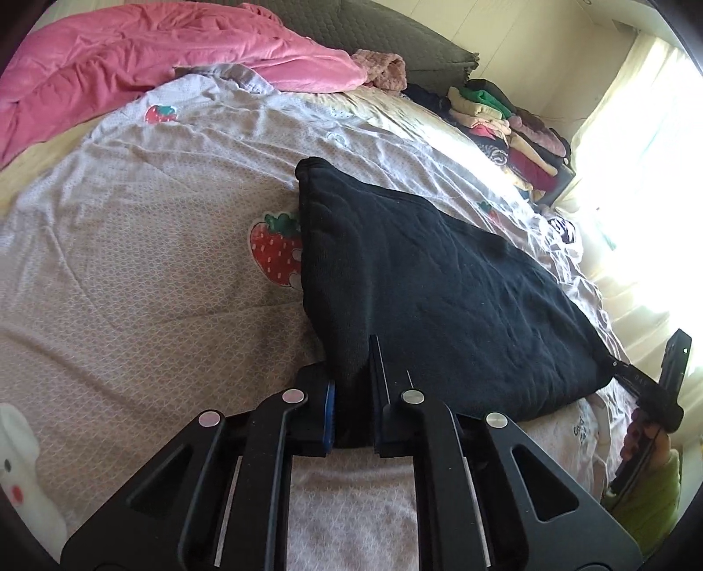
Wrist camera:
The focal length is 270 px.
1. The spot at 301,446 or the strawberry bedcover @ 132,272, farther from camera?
Farther: the strawberry bedcover @ 132,272
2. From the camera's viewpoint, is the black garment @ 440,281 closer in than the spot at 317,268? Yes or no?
No
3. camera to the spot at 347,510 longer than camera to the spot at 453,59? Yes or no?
No
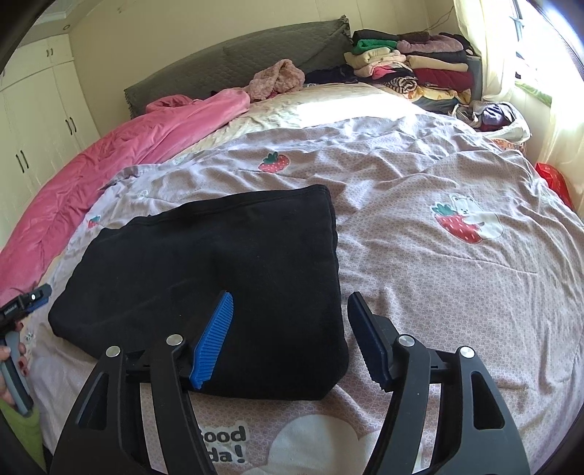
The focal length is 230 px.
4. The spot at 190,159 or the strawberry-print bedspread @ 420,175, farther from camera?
Farther: the spot at 190,159
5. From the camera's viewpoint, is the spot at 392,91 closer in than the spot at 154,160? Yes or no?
No
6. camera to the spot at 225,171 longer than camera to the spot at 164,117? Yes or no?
No
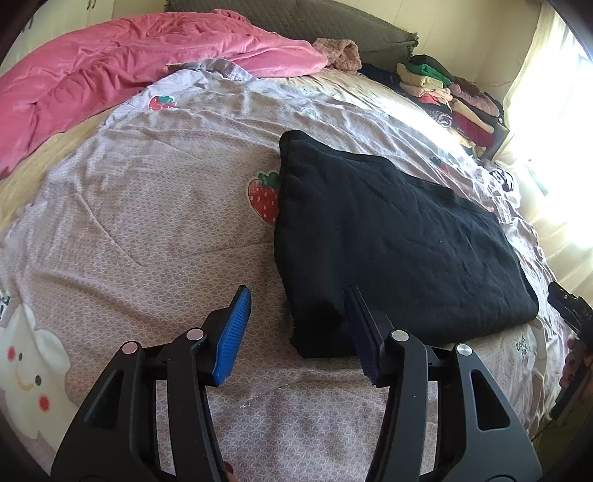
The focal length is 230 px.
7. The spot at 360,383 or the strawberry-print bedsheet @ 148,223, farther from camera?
Farther: the strawberry-print bedsheet @ 148,223
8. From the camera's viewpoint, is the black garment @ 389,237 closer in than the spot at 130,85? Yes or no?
Yes
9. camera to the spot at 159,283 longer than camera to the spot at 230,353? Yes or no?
Yes
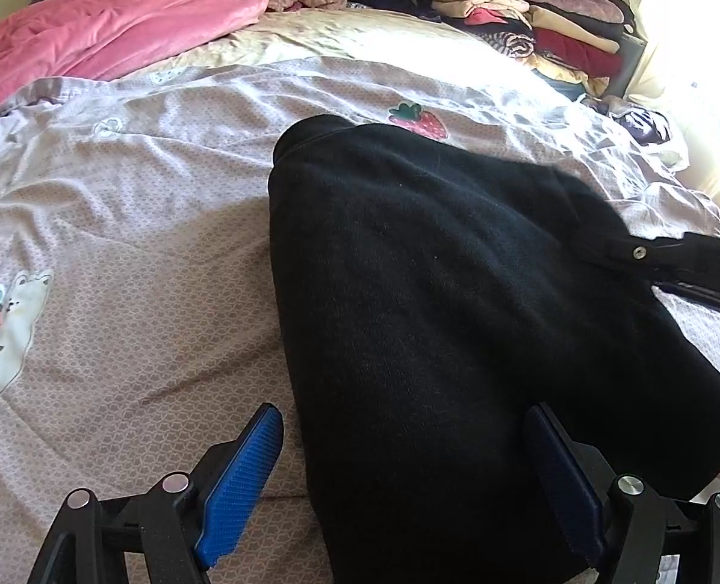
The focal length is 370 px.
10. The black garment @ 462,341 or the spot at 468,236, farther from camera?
Farther: the spot at 468,236
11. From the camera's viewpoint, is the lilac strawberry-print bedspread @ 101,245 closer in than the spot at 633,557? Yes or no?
No
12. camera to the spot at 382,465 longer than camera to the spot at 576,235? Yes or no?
No
